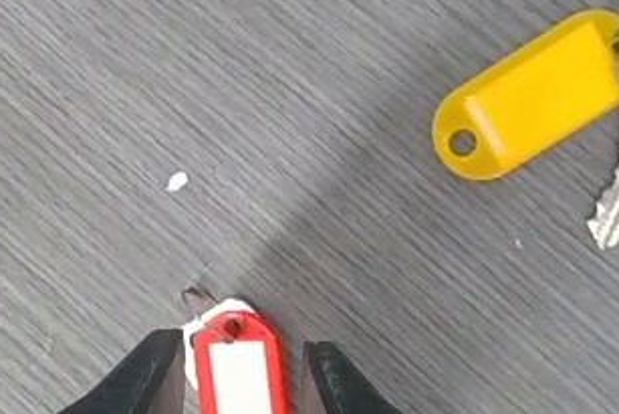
Operator: Counting sideways only, which of the yellow-tagged key located at (557, 83) or the red-tagged key located at (242, 390) sits farther from the left side of the frame?
Robot: the yellow-tagged key
Operator: Suppose the yellow-tagged key located at (557, 83) gets flicked horizontally so it crosses the whole picture before leaving. Does it go right or left?
Robot: left
Operator: If a banner gradually covered the image from the top down, which of the red-tagged key located at (242, 390) or the yellow-tagged key located at (557, 83) would be hidden first?
Robot: the yellow-tagged key
Operator: If the image is read out row by row starting from the top, is the red-tagged key located at (242, 390) reached after the yellow-tagged key located at (557, 83)?
Robot: yes
